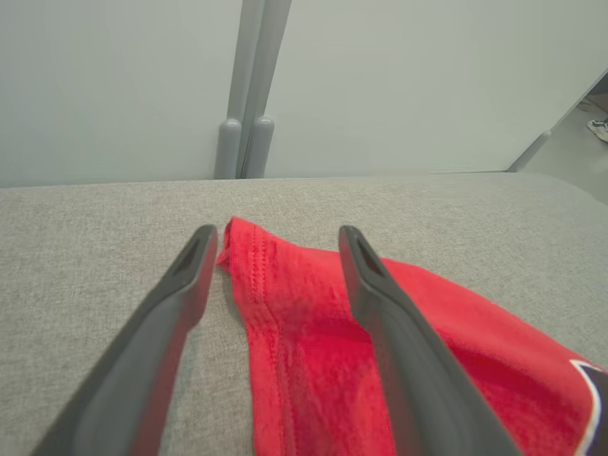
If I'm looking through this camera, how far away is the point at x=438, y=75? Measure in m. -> About 0.614 metres
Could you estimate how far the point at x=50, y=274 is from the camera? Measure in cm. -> About 14.7 centimetres
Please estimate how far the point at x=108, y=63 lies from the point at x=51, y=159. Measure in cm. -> About 18.8 centimetres
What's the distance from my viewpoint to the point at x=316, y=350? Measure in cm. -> About 14.8 centimetres
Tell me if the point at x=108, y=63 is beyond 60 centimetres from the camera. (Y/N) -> N
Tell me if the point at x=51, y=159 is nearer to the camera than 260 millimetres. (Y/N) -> N
